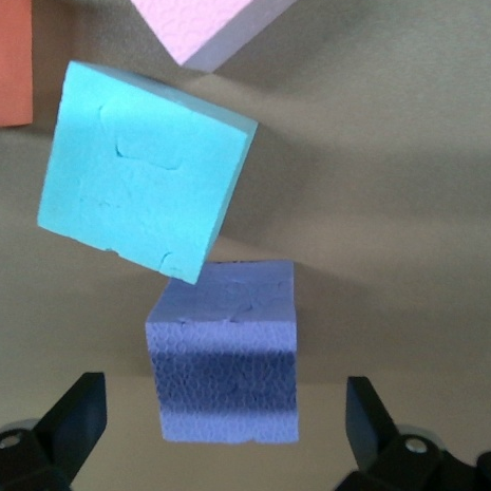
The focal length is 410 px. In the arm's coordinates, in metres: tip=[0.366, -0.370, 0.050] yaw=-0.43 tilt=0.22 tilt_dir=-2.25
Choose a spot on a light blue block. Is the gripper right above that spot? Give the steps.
Light blue block: pixel (147, 158)
Spot straight below the gripper: (226, 396)
Error right in the picture ≈ -0.023 m
Error up in the picture ≈ 0.095 m
Picture right, in the arm's axes = (cos(yaw), sin(yaw)) = (cos(-0.43), sin(-0.43)) = (0.909, -0.417)
Picture up, in the arm's axes = (-sin(yaw), cos(yaw)) = (0.417, 0.909)
Move = error right * picture right + error up * picture up = -0.023 * (0.909, -0.417) + 0.095 * (0.417, 0.909) = (0.019, 0.096) m
Target = tip + move = (0.366, -0.370) + (0.019, 0.096) = (0.385, -0.274) m
Distance to move = sqrt(0.019^2 + 0.096^2) = 0.098 m
Lined up (within 0.02 m)? 0.098 >= 0.02, so no
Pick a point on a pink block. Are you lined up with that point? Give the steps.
Pink block: pixel (203, 21)
Spot straight below the gripper: (226, 396)
Error right in the picture ≈ -0.001 m
Error up in the picture ≈ 0.134 m
Picture right, in the arm's axes = (cos(yaw), sin(yaw)) = (cos(-0.43), sin(-0.43)) = (0.909, -0.417)
Picture up, in the arm's axes = (-sin(yaw), cos(yaw)) = (0.417, 0.909)
Move = error right * picture right + error up * picture up = -0.001 * (0.909, -0.417) + 0.134 * (0.417, 0.909) = (0.055, 0.122) m
Target = tip + move = (0.366, -0.370) + (0.055, 0.122) = (0.421, -0.248) m
Distance to move = sqrt(0.055^2 + 0.122^2) = 0.134 m
Lined up (within 0.02 m)? 0.134 >= 0.02, so no
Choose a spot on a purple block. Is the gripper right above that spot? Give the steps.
Purple block: pixel (220, 333)
Spot straight below the gripper: (226, 396)
Error right in the picture ≈ -0.002 m
Error up in the picture ≈ 0.030 m
Picture right, in the arm's axes = (cos(yaw), sin(yaw)) = (cos(-0.43), sin(-0.43)) = (0.909, -0.417)
Picture up, in the arm's axes = (-sin(yaw), cos(yaw)) = (0.417, 0.909)
Move = error right * picture right + error up * picture up = -0.002 * (0.909, -0.417) + 0.030 * (0.417, 0.909) = (0.011, 0.028) m
Target = tip + move = (0.366, -0.370) + (0.011, 0.028) = (0.377, -0.342) m
Distance to move = sqrt(0.011^2 + 0.028^2) = 0.030 m
Lined up (within 0.02 m)? 0.030 >= 0.02, so no
